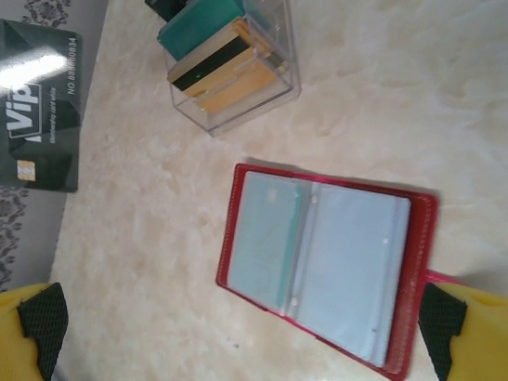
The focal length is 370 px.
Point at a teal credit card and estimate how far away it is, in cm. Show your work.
Pixel: (21, 67)
Opposite edges: (18, 186), (20, 24)
Size in the image = √((20 − 18)² + (186 − 24)²) = 162 px
Physical size ≈ 8.2 cm
Distance from the camera = focal length × physical size ÷ size in the image = 370 × 8.2 ÷ 162 = 18.7 cm
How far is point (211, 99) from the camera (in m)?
0.328
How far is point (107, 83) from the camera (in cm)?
56.6
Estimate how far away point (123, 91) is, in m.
0.515
